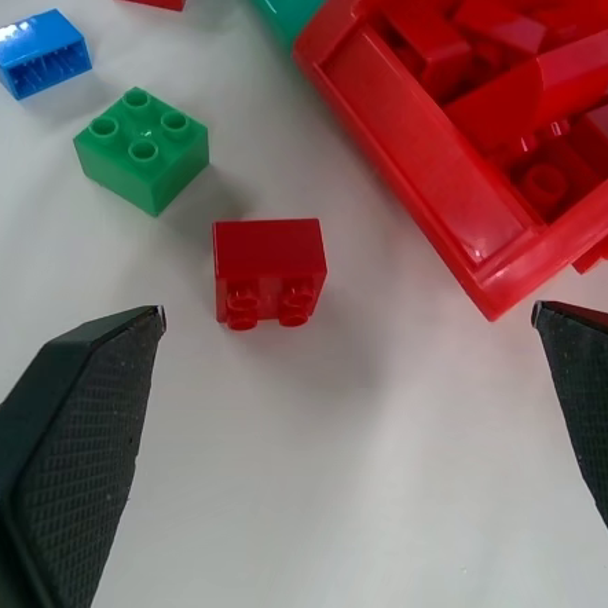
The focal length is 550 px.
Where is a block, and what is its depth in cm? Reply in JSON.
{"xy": [143, 147], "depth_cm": 17.9}
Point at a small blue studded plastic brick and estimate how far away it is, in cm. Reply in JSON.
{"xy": [33, 54], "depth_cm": 19.5}
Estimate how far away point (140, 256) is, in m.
0.181
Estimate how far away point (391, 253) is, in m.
0.195
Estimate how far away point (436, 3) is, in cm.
19.7
